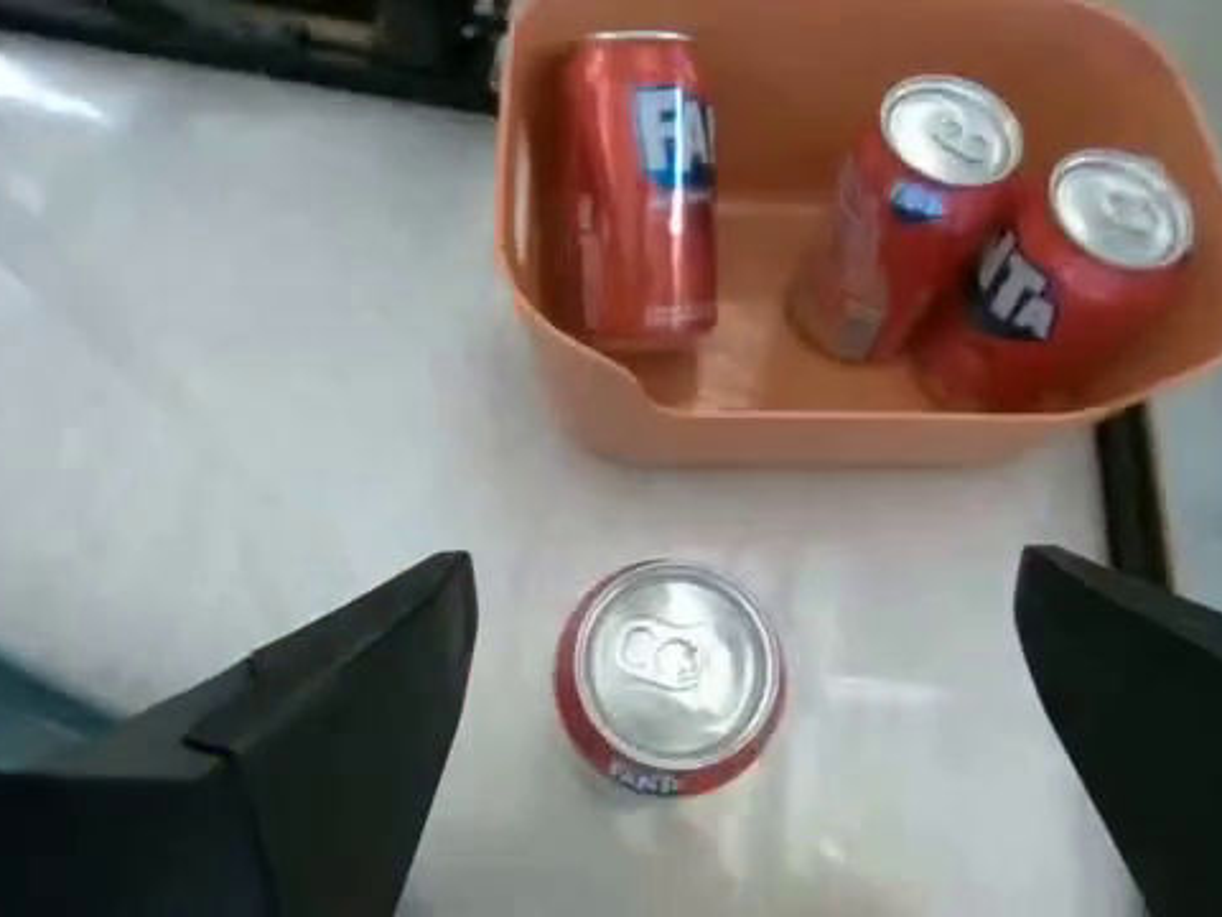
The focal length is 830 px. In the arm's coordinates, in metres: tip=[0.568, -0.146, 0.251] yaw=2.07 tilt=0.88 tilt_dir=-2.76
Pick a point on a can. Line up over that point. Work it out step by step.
Can: pixel (675, 676)
Going straight down, the gripper lands at: (655, 751)
Gap right in the image: about 0.005 m
Gap up in the image: about 0.019 m
Image right, in the arm's axes = (cos(yaw), sin(yaw)) = (cos(2.07), sin(2.07)) = (-0.479, 0.878)
Image up, in the arm's axes = (-sin(yaw), cos(yaw)) = (-0.878, -0.479)
Move = gap right * image right + gap up * image up = 0.005 * (-0.479, 0.878) + 0.019 * (-0.878, -0.479) = (-0.019, -0.005) m
New position = tip + move = (0.568, -0.146) + (-0.019, -0.005) = (0.549, -0.151) m
Length of the move = sqrt((-0.019)^2 + (-0.005)^2) = 0.01965 m
Already lined up (within 0.02 m)? 0.01965 < 0.02, so yes
